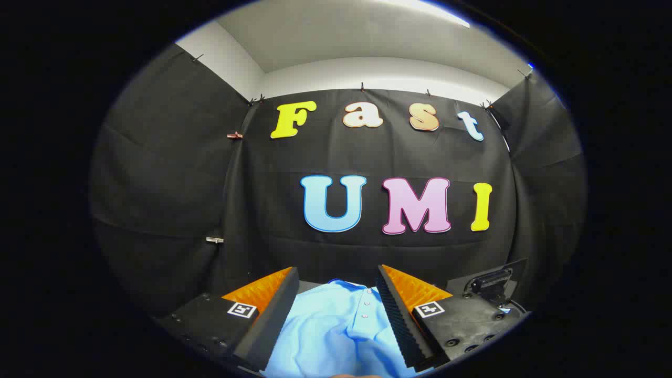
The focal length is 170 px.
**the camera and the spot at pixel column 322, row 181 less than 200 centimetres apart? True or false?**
True

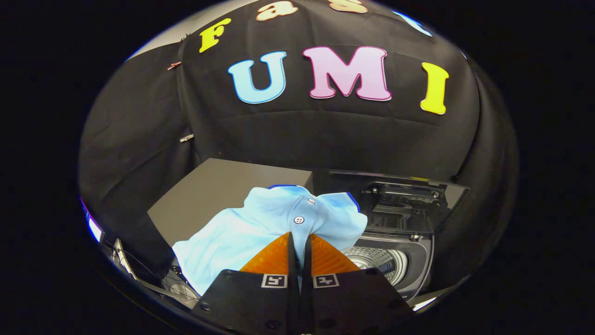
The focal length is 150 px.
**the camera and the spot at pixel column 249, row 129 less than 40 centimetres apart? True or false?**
False

